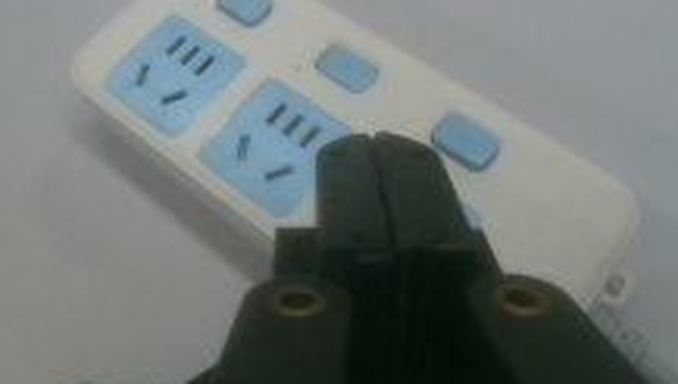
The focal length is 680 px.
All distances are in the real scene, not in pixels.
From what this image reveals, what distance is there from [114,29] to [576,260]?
0.508 ft

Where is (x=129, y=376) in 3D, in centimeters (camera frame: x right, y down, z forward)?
(-6.0, 5.2, 19.5)

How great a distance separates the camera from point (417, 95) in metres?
0.200

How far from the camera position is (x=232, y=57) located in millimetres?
207

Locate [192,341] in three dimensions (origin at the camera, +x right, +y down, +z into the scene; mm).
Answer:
(-43, 43, 200)

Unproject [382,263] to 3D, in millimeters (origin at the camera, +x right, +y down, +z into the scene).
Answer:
(5, 8, 83)

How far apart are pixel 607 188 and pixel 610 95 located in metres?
0.069

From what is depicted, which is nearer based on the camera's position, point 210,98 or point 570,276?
point 570,276

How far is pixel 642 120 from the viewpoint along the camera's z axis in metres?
0.237

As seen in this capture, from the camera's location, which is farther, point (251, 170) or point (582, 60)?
point (582, 60)

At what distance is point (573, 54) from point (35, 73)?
0.646 feet

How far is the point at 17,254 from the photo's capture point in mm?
210

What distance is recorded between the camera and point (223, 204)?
190 mm

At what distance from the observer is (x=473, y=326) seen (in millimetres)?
72

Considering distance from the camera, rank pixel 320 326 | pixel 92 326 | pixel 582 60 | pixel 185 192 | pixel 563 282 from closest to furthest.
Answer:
pixel 320 326
pixel 563 282
pixel 92 326
pixel 185 192
pixel 582 60

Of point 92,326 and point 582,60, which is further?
point 582,60

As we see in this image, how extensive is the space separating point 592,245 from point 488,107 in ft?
0.156

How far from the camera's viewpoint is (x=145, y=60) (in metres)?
0.208

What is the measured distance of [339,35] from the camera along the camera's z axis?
210 mm

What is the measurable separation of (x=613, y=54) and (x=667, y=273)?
0.084 metres

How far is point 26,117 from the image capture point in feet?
0.764

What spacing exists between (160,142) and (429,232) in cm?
12.9

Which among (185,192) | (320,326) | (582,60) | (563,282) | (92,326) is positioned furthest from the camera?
(582,60)
